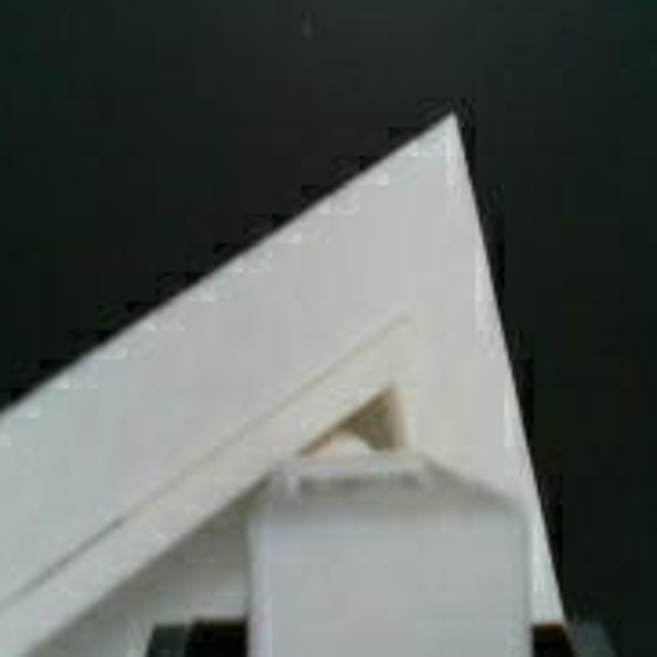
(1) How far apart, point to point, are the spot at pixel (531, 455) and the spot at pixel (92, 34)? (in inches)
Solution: ~5.3in
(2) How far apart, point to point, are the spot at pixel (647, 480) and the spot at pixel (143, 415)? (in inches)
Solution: ~5.7in
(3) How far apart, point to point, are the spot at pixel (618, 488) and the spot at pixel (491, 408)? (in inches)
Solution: ~2.5in
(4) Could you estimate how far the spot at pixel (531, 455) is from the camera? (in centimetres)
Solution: ~16.4cm
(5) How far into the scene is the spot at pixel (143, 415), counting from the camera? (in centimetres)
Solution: ~12.2cm
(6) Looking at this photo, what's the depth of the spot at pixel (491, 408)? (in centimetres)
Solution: ~13.2cm
